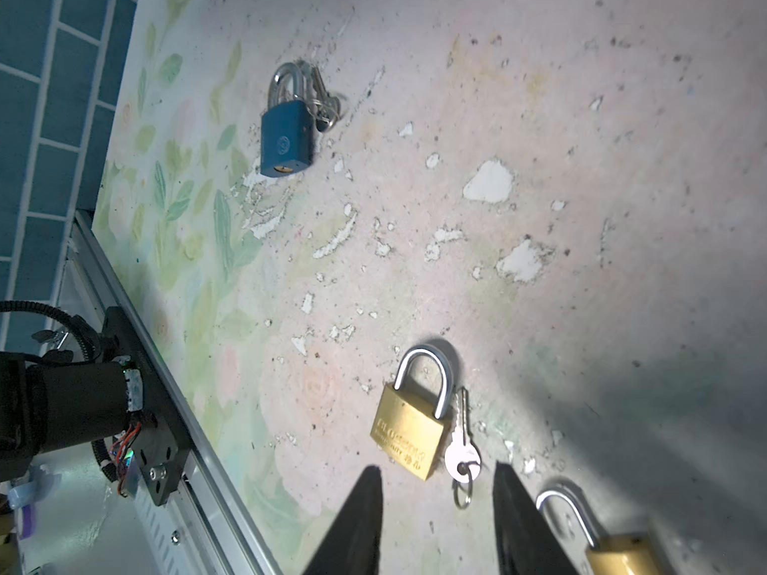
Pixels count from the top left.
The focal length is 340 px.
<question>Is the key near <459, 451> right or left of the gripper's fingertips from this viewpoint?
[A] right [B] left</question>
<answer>A</answer>
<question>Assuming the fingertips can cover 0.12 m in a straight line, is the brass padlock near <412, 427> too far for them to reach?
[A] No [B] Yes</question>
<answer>A</answer>
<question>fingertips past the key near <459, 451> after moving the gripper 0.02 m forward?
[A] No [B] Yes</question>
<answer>A</answer>
